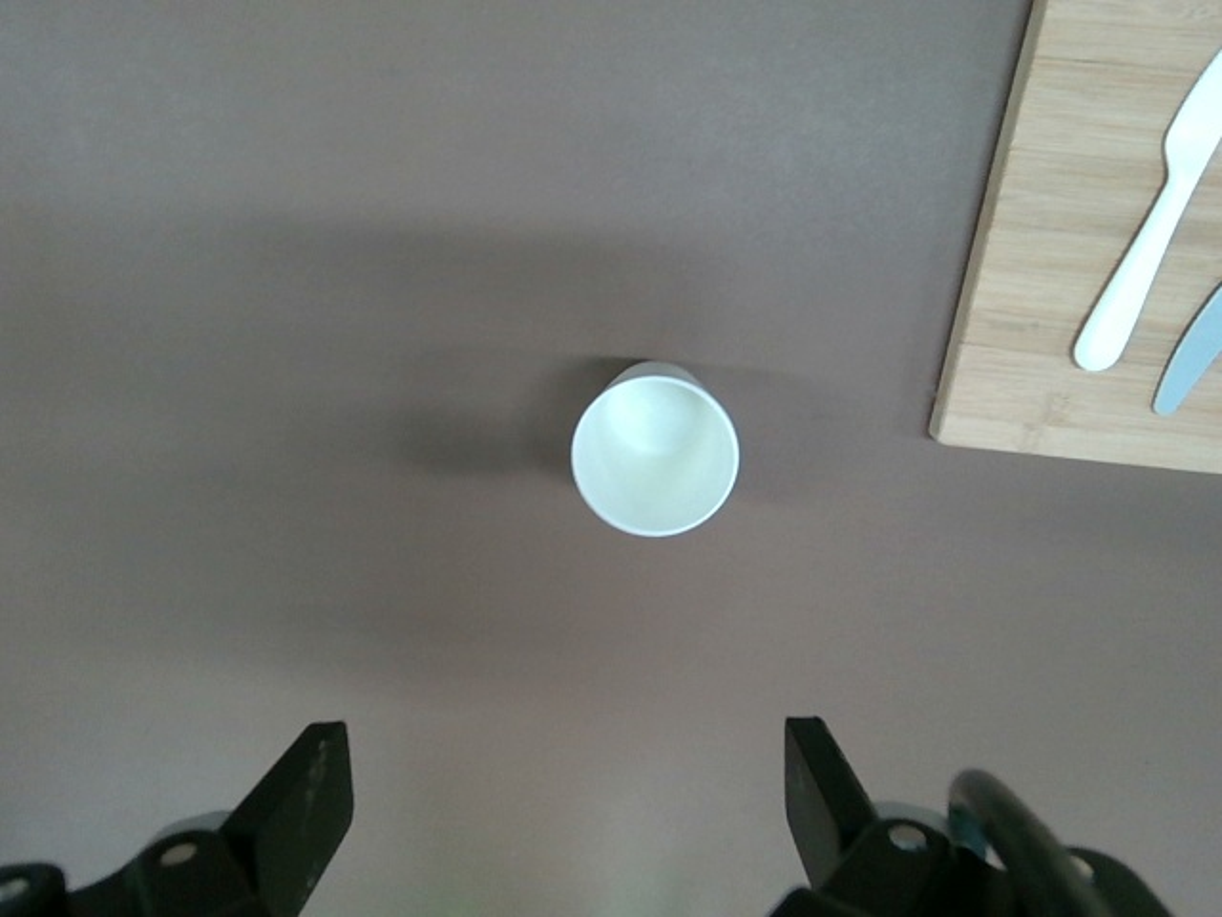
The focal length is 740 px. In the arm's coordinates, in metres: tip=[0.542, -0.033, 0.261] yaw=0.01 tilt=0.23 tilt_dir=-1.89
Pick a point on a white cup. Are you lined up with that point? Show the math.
White cup: at (655, 440)
Going straight down, the gripper lands at: (624, 419)
Offset right in the image ≈ 0.017 m
Offset up in the image ≈ -0.011 m
Image right, in the arm's axes = (cos(yaw), sin(yaw)) = (cos(0.01), sin(0.01)) = (1.000, 0.010)
Image up, in the arm's axes = (-sin(yaw), cos(yaw)) = (-0.010, 1.000)
Move = offset right × image right + offset up × image up = 0.017 × (1.000, 0.010) + (-0.011) × (-0.010, 1.000) = (0.017, -0.011) m
Goal = tip + move = (0.542, -0.033) + (0.017, -0.011) = (0.559, -0.044) m
Length of the move = √(0.017² + (-0.011)²) = 0.02025 m
Lined up (within 0.02 m)? 0.02025 ≥ 0.02, so no
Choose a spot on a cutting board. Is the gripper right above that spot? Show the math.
Cutting board: at (1110, 67)
Going straight down, the gripper lands at: (624, 419)
Offset right in the image ≈ 0.225 m
Offset up in the image ≈ 0.168 m
Image right, in the arm's axes = (cos(yaw), sin(yaw)) = (cos(0.01), sin(0.01)) = (1.000, 0.010)
Image up, in the arm's axes = (-sin(yaw), cos(yaw)) = (-0.010, 1.000)
Move = offset right × image right + offset up × image up = 0.225 × (1.000, 0.010) + 0.168 × (-0.010, 1.000) = (0.223, 0.170) m
Goal = tip + move = (0.542, -0.033) + (0.223, 0.170) = (0.765, 0.137) m
Length of the move = √(0.223² + 0.170²) = 0.280 m
Lined up (within 0.02 m)? 0.280 ≥ 0.02, so no
